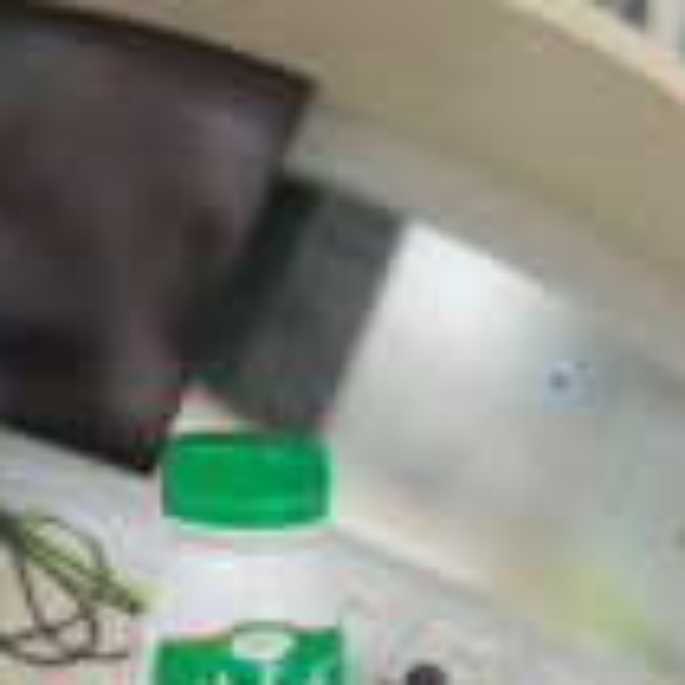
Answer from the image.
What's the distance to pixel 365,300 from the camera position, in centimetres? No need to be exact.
Somewhere near 47 cm.
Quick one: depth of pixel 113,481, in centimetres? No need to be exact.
Roughly 46 cm.
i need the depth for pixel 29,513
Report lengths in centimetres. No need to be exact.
Estimated at 46 cm.
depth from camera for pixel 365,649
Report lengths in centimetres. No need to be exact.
Its depth is about 44 cm.
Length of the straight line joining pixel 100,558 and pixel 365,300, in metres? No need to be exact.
Around 0.33 m, point to point.
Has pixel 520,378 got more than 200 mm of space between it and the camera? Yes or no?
yes
